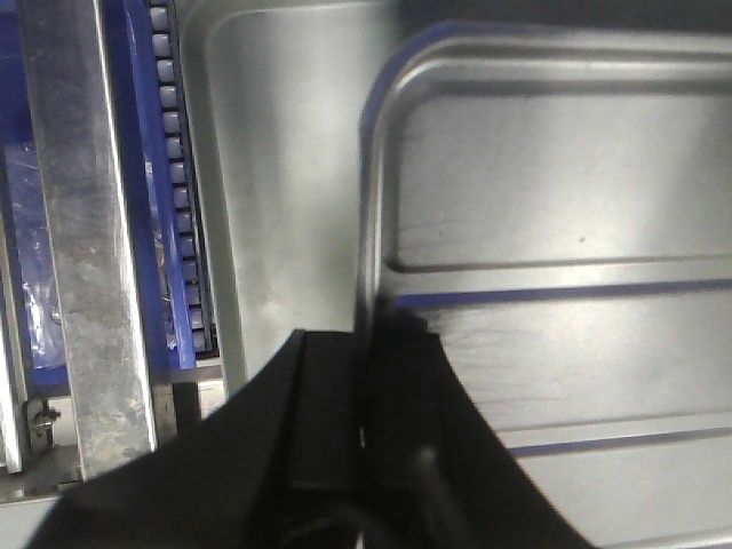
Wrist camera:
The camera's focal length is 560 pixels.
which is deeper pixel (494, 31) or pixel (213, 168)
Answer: pixel (213, 168)
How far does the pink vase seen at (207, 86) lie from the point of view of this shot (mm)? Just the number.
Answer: Not in the image.
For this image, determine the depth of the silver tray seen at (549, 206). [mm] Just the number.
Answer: 115
